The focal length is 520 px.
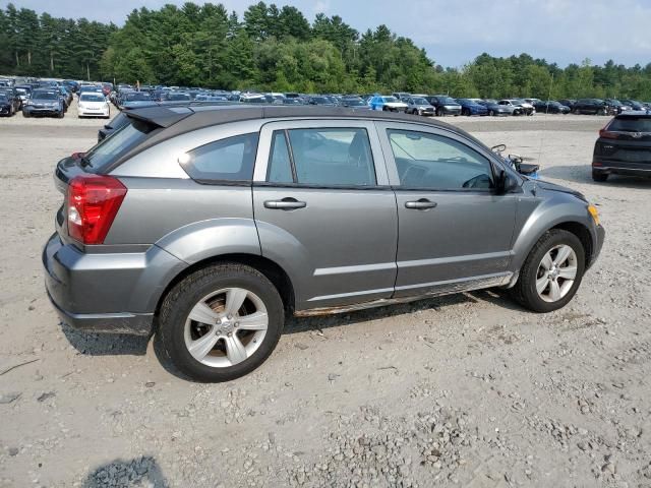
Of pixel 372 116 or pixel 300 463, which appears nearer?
pixel 300 463

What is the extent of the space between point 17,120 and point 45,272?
28667 mm

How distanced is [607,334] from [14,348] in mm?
4587

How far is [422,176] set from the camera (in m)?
4.11

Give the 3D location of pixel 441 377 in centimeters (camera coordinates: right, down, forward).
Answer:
(80, 92, 362)

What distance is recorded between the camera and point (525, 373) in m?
3.69

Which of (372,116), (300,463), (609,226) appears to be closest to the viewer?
(300,463)

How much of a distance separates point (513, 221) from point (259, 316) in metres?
2.25

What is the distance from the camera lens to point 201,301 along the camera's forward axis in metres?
3.26

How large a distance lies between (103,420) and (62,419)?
0.76 ft

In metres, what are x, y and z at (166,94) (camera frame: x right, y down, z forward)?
(-11.88, -11.19, 39.09)

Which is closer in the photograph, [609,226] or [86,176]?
[86,176]

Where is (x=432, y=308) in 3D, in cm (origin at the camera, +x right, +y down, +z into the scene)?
(97, 58, 471)

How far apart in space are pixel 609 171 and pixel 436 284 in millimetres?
8961

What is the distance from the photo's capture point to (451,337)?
4195mm

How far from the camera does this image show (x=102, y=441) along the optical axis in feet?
9.43

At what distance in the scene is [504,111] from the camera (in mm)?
49688

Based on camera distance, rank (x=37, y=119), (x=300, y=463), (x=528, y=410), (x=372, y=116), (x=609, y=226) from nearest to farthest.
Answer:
(x=300, y=463)
(x=528, y=410)
(x=372, y=116)
(x=609, y=226)
(x=37, y=119)

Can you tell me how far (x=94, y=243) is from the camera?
3.00 meters

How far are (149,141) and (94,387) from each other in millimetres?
1607

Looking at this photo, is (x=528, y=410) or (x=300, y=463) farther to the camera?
(x=528, y=410)

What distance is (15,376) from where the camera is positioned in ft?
11.3

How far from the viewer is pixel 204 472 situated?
2.68m
